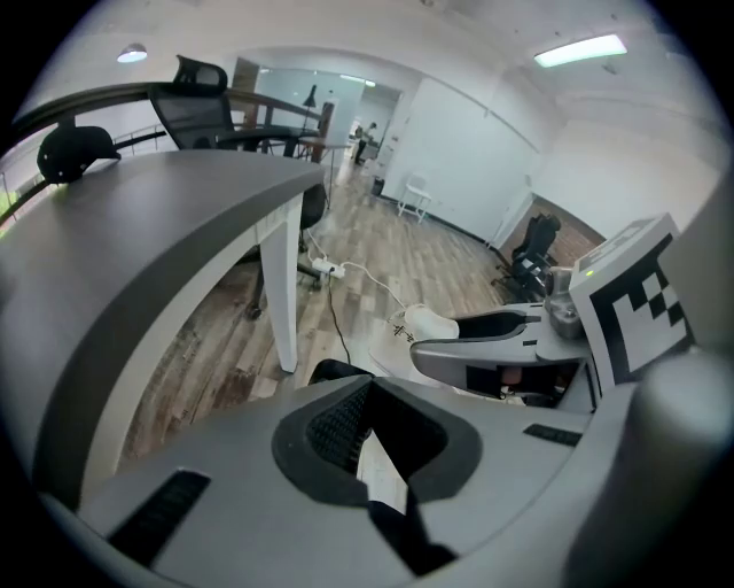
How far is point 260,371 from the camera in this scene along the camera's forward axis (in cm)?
63.4

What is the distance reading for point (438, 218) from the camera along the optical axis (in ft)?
10.089

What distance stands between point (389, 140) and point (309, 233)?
351.3cm

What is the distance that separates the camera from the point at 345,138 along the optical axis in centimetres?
359.4

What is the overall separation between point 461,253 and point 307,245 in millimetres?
2154

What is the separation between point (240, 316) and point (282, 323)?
0.568m

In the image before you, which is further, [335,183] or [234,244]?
[335,183]

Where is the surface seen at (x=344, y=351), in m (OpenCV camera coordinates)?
(-0.128, 0.306, 0.829)

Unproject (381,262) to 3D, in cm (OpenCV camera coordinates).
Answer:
(9.4, -24.3, 148.0)

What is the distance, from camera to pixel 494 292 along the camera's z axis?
6.372 feet

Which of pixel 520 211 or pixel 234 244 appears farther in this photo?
pixel 520 211

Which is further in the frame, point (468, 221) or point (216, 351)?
point (468, 221)

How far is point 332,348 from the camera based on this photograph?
32.29 inches

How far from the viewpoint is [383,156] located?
10.720 feet

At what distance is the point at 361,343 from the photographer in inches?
35.13

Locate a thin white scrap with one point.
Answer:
(388, 478)

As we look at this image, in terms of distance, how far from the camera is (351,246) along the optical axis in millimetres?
1500

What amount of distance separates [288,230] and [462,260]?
2455 mm
